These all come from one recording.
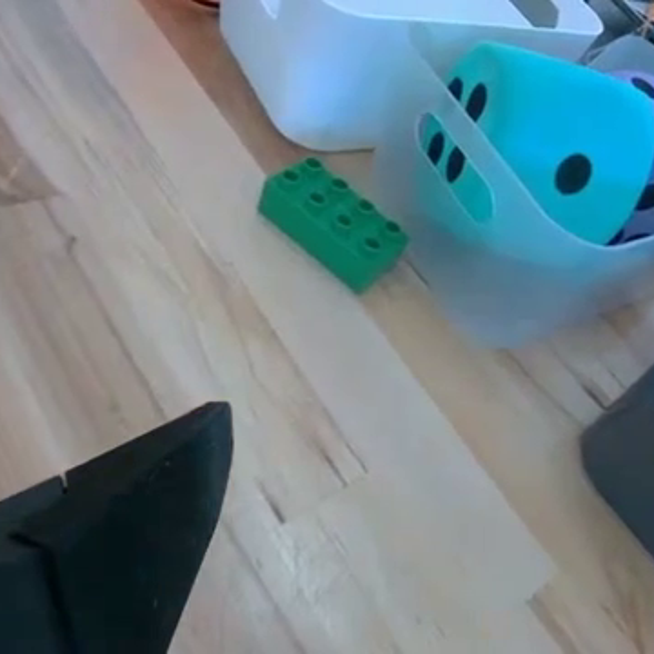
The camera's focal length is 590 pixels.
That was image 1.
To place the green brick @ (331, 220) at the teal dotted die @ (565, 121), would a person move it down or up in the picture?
up
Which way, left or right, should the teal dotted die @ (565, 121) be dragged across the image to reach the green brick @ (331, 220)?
left
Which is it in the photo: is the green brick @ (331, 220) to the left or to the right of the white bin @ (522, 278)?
left
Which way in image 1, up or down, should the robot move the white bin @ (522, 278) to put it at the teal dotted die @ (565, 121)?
up
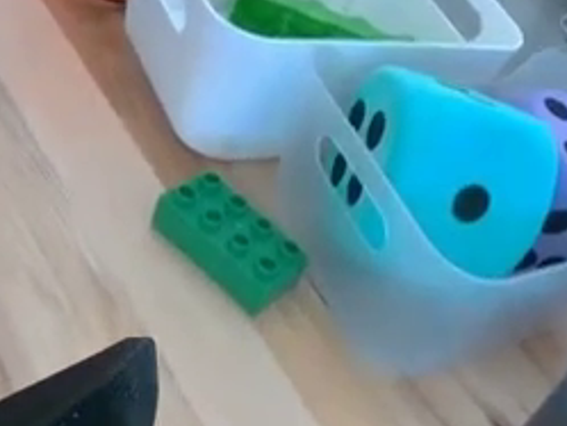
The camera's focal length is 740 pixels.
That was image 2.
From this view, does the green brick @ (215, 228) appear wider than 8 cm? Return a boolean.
false
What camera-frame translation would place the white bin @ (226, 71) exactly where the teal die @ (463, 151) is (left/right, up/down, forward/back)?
10.1 cm to the right, 4.0 cm down and 3.1 cm back
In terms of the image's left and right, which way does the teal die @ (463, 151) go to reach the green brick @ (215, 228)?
left
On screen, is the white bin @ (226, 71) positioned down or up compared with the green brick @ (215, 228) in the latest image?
up
